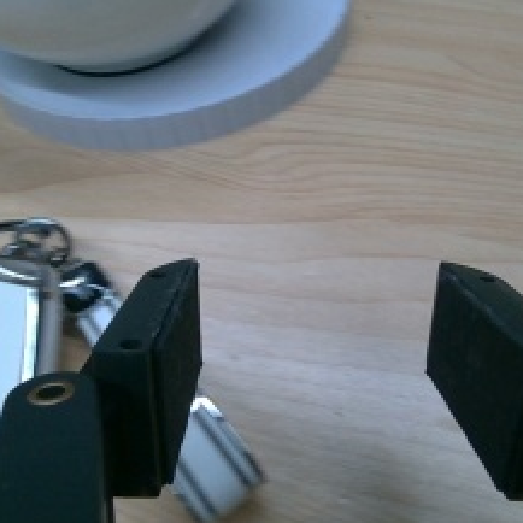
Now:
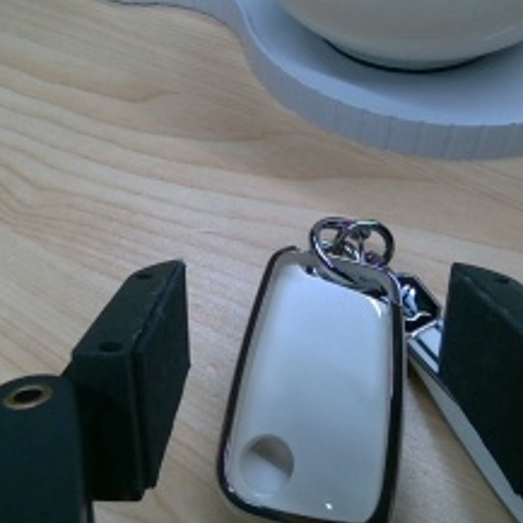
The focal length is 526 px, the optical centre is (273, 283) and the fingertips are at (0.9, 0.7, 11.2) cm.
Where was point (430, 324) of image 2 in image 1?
[99, 301]
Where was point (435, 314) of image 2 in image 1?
[104, 292]
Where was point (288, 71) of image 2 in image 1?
[4, 92]
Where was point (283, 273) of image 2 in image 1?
out of view
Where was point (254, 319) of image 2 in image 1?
out of view
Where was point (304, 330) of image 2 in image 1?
out of view
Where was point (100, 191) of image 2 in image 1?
out of view
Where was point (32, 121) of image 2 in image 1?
out of view
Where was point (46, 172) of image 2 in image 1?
out of view
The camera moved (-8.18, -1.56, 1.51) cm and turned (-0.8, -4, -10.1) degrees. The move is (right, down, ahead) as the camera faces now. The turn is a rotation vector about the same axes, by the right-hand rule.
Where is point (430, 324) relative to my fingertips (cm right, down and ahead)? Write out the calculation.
In image 1: (99, 301)
Lens distortion: small
With the camera's turn undone = (99, 301) rotated by (0.8, 4, 10.1) degrees = (139, 266)
Disparity in x = 139 - 430 = -291 px
Pixels from centre = 139 - 273 = -134 px
Depth = (focal length × move right - pixels from centre × move ahead) / disparity = (526 × (-8.18) - (-134) × 1.51) / (-291) = (-4302.68 - (-202.34)) / (-291) = -4100.34 / (-291) = 14.1 cm
Right of the camera = (x - centre x) × depth / focal length = (430 - 273) × 14.1 / 526 = 4.2 cm
Down from the camera = (y - centre y) × depth / focal length = (324 - 283) × 14.1 / 526 = 1.1 cm
Offset = (right, down, depth) - fingertips = (4.2, 1.1, 14.1) - (0.9, 0.7, 11.2) = (3.3, 0.4, 2.9) cm
Between the fingers? no
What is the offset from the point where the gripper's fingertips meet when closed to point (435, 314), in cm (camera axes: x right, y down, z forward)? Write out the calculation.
In image 1: (104, 292)
Lens distortion: small
With the camera's turn undone = (104, 292) rotated by (0.8, 4, 10.1) degrees = (145, 259)
Disparity in x = 145 - 435 = -290 px
Pixels from centre = 145 - 273 = -128 px
Depth = (focal length × move right - pixels from centre × move ahead) / disparity = (526 × (-8.18) - (-128) × 1.51) / (-290) = (-4302.68 - (-193.28)) / (-290) = -4109.4 / (-290) = 14.2 cm
Right of the camera = (x - centre x) × depth / focal length = (435 - 273) × 14.2 / 526 = 4.4 cm
Down from the camera = (y - centre y) × depth / focal length = (314 - 283) × 14.2 / 526 = 0.8 cm
Offset = (right, down, depth) - fingertips = (4.4, 0.8, 14.2) - (0.9, 0.7, 11.2) = (3.5, 0.1, 3.0) cm
Between the fingers? no
